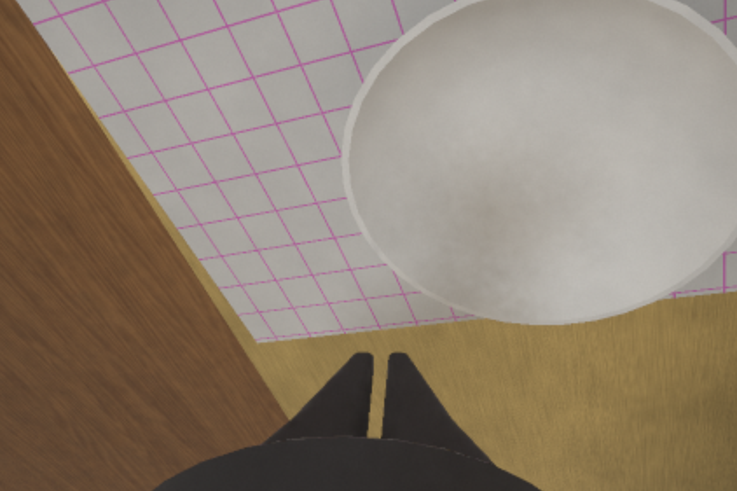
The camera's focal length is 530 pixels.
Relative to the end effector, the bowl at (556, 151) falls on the right.
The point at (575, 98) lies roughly 13 centimeters from the fingertips.
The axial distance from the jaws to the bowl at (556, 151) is 11 centimeters.
